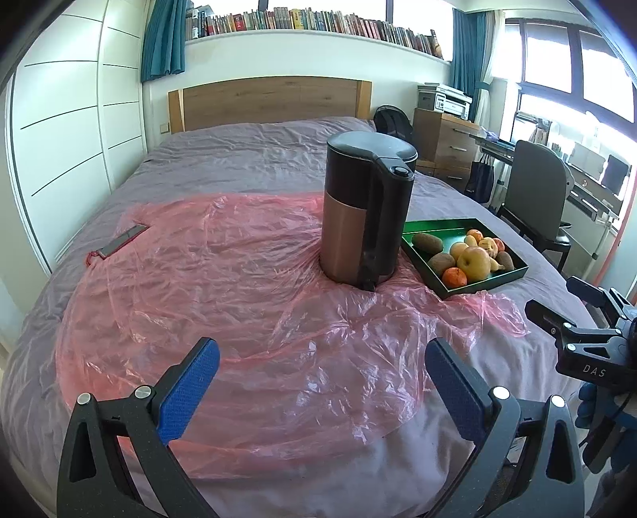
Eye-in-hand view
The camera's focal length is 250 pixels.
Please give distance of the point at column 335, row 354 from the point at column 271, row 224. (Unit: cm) Around 33.0cm.
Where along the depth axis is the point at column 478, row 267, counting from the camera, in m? The camera is 0.377m from the point at column 478, row 267.
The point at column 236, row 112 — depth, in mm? Approximately 1460mm.
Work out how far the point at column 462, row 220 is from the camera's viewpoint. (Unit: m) 0.575m.
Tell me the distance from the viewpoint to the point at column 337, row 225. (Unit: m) Depth: 0.362m.
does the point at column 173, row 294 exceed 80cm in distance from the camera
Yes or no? no
